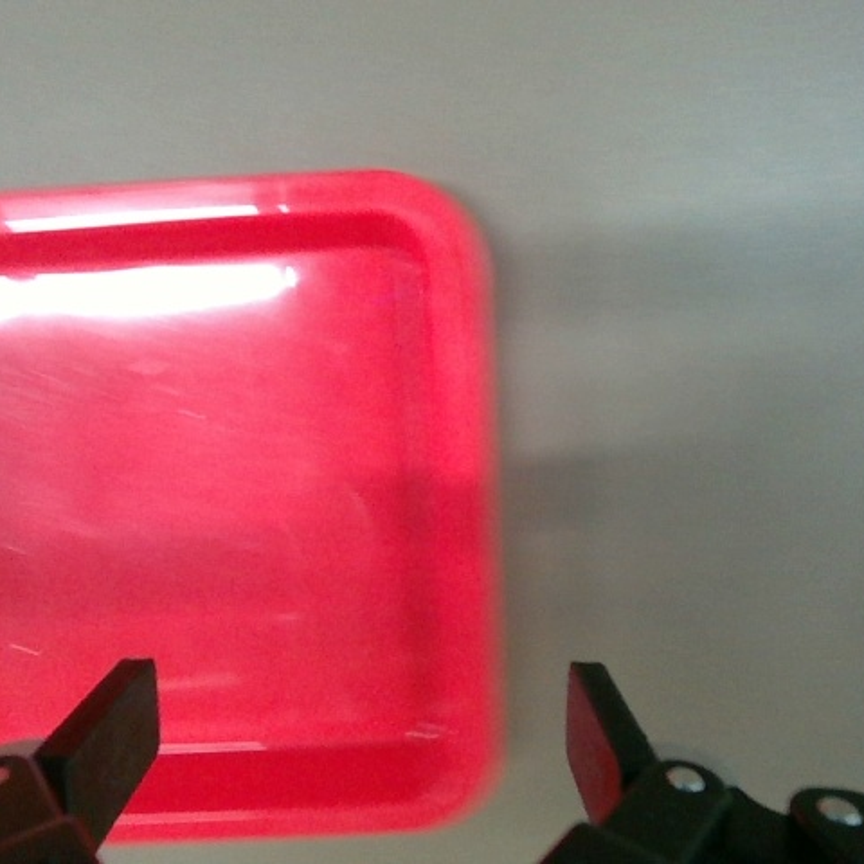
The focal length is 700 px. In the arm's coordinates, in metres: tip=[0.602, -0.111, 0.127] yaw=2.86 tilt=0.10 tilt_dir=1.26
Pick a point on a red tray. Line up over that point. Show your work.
Red tray: pixel (195, 400)
Going straight down, the gripper lands at: (383, 530)
Offset right in the image ~ -0.074 m
Offset up in the image ~ 0.056 m
Image right, in the arm's axes = (cos(yaw), sin(yaw)) = (cos(2.86), sin(2.86)) = (-0.961, 0.278)
Image up, in the arm's axes = (-sin(yaw), cos(yaw)) = (-0.278, -0.961)
Move = offset right * image right + offset up * image up = -0.074 * (-0.961, 0.278) + 0.056 * (-0.278, -0.961) = (0.056, -0.074) m
Target = tip + move = (0.602, -0.111) + (0.056, -0.074) = (0.658, -0.185) m
Distance to move = sqrt(0.056**2 + (-0.074)**2) = 0.093 m
Lined up to begin with (within 0.02 m)? 0.093 >= 0.02, so no
